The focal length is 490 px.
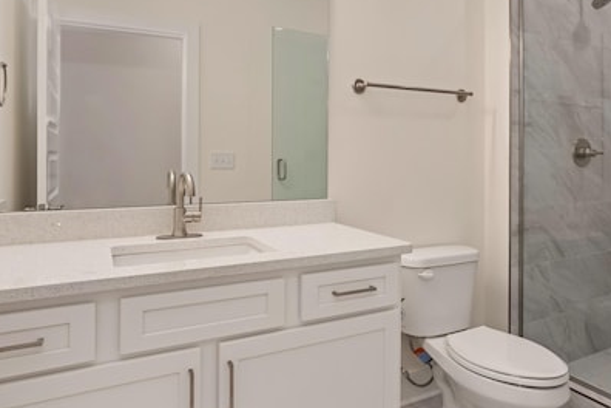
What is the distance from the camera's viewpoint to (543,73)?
6.92 ft

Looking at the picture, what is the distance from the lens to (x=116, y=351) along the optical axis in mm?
1199

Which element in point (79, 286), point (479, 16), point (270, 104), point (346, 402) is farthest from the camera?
point (479, 16)

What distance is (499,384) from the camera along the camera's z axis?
1.62 m

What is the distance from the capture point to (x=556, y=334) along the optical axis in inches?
85.7

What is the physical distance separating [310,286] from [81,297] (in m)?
0.56

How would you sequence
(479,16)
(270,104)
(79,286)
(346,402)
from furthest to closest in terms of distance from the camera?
(479,16)
(270,104)
(346,402)
(79,286)

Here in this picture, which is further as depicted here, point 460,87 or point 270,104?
point 460,87

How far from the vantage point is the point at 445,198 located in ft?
7.42

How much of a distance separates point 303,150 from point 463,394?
111cm

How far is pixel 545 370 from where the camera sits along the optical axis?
1614 mm

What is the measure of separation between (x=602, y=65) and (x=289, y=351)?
1.79 metres

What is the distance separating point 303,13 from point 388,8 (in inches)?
16.3

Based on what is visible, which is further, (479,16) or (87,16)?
(479,16)

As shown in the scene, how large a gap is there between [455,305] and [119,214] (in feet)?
4.41

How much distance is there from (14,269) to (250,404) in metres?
0.66

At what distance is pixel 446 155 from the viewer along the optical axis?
7.37 ft

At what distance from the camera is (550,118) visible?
83.7 inches

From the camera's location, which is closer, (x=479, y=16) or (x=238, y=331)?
(x=238, y=331)

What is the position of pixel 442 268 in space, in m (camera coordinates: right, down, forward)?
(0.57, 0.26, 1.98)

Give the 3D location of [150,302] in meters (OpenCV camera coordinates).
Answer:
(-0.36, 0.22, 1.21)

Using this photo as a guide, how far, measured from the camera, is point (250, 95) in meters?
1.82

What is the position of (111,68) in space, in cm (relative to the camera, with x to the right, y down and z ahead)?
(-63, -45, 165)
